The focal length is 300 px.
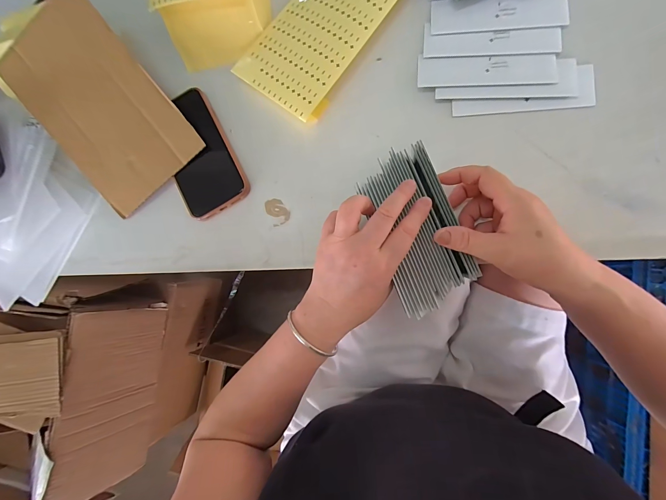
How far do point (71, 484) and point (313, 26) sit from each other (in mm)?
794

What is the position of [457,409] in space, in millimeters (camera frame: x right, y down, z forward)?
(111, 143, 266)

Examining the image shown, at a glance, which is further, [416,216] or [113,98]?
[113,98]

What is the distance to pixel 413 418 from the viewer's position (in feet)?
0.815

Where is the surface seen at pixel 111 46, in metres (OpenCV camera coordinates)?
(-0.246, -0.226, 0.331)

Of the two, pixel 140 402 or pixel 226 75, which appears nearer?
pixel 226 75

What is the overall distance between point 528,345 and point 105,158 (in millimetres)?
543

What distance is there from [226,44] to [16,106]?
0.273 m

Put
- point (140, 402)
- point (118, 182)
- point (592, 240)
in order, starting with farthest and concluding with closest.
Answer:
point (140, 402), point (118, 182), point (592, 240)

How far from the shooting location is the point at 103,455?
55.3cm

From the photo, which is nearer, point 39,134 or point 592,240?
point 592,240

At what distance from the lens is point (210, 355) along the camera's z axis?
814 millimetres

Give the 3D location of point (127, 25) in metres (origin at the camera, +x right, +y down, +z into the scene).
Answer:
(-0.292, -0.317, 0.422)

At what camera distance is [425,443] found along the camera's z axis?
0.754 ft

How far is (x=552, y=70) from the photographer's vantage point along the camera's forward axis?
30.2 cm

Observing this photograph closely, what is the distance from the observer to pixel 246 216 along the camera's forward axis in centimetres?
34.5

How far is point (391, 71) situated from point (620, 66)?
0.224m

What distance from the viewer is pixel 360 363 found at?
14.77 inches

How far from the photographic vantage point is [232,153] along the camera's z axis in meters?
0.352

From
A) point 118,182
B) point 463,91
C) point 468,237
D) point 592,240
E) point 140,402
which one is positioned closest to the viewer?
point 468,237

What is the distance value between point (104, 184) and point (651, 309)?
552 mm

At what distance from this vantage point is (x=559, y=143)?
0.303 meters

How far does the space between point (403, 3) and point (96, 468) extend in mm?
865
